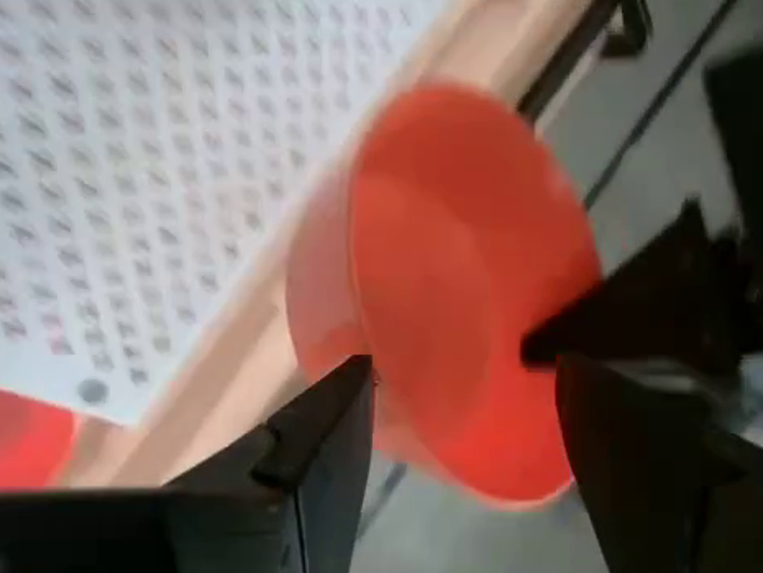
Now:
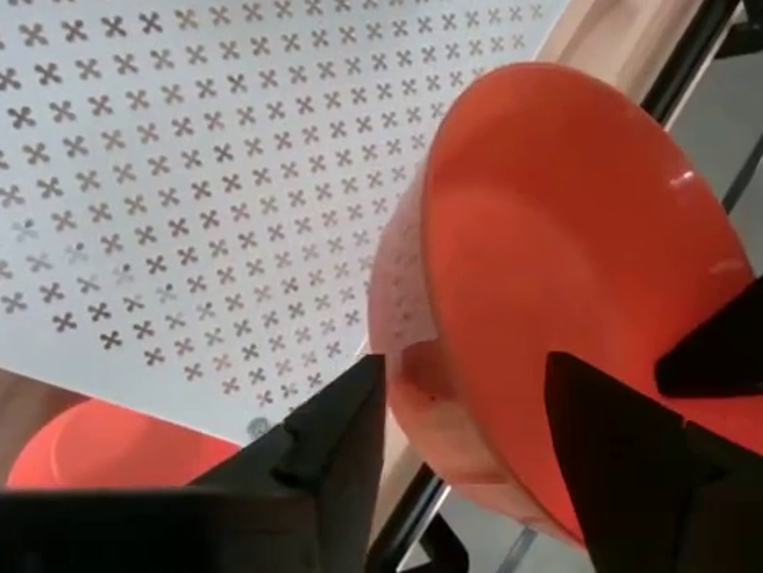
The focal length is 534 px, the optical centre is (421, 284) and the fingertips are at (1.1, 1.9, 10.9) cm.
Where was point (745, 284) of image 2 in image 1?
[594, 282]
